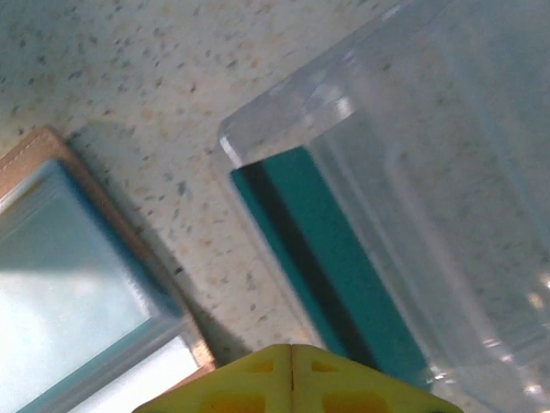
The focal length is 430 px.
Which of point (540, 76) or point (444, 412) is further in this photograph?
point (540, 76)

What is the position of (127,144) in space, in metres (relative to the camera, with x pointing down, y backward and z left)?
(-0.022, -0.151, 0.051)

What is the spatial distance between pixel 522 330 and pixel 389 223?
0.056m

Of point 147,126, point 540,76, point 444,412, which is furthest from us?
point 147,126

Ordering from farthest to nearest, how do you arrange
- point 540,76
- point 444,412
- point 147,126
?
point 147,126
point 540,76
point 444,412

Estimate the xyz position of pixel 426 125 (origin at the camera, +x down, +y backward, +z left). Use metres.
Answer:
(-0.026, -0.136, -0.048)

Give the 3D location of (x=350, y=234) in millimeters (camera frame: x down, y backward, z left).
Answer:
(9, -138, -24)

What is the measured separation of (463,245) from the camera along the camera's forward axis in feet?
0.453

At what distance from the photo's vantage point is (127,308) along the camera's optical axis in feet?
0.465

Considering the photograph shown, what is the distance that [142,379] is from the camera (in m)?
0.150

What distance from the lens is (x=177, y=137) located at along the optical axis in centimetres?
14.8

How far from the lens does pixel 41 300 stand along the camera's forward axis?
14.7 cm

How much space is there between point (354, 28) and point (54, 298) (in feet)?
0.437

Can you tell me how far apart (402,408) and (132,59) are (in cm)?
13.5

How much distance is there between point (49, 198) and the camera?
144mm

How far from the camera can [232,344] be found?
0.154m

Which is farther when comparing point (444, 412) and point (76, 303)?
point (76, 303)

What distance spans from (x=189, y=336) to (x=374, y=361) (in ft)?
0.218

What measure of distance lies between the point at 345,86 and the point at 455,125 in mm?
37

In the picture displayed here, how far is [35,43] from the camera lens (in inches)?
5.98

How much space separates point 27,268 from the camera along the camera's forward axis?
0.147 m

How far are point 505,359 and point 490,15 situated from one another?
111 mm
